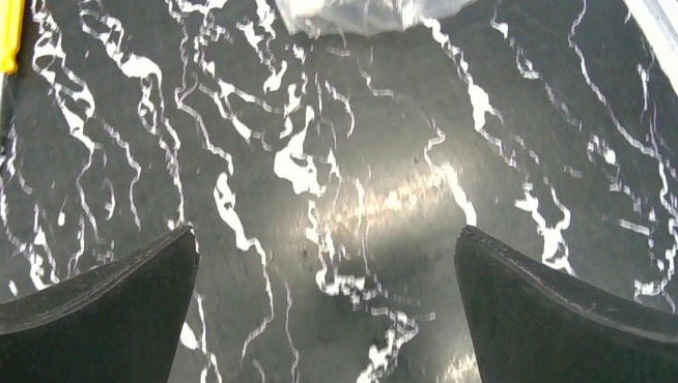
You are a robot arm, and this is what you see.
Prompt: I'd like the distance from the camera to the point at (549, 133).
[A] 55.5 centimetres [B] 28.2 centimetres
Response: [B] 28.2 centimetres

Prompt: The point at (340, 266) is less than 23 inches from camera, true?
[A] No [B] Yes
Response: [B] Yes

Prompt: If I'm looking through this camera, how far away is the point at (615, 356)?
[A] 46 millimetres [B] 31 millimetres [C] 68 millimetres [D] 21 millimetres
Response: [C] 68 millimetres

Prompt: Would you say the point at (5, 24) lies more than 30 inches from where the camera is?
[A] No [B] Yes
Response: [A] No

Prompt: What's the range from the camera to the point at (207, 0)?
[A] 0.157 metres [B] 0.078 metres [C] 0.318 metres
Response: [C] 0.318 metres

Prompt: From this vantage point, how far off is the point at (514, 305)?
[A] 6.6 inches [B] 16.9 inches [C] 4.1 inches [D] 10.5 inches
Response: [C] 4.1 inches

